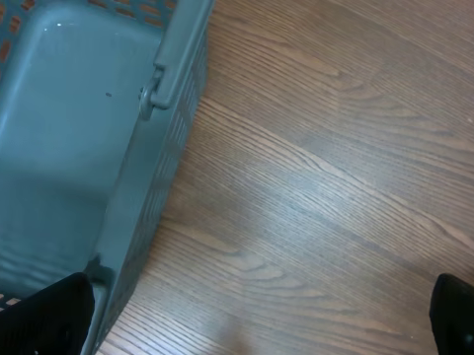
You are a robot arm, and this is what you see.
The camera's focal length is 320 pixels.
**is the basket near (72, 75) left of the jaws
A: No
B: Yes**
B

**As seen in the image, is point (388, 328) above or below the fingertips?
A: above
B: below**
B

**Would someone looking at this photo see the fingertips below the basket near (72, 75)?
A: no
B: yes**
B

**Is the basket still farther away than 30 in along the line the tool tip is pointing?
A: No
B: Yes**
A

